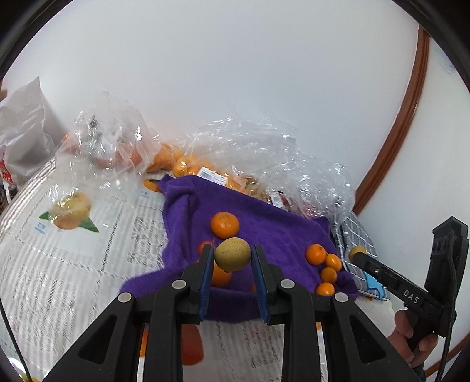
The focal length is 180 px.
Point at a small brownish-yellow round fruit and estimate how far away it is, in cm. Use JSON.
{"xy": [232, 255], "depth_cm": 11.8}
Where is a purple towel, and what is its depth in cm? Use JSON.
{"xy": [284, 235], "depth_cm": 35.4}
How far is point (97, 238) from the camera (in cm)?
16.2
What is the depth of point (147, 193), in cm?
26.6
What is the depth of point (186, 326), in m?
0.141
